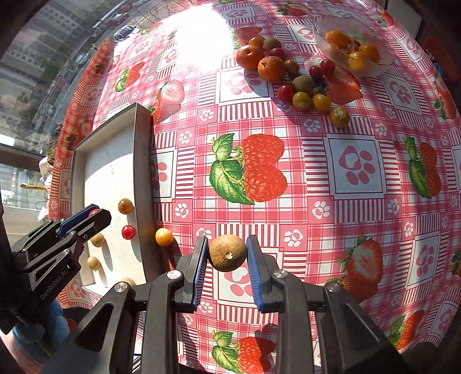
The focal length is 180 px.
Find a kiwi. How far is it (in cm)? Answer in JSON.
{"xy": [228, 249], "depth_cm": 10.4}
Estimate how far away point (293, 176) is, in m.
0.170
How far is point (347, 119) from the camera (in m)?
0.140
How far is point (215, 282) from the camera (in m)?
0.184
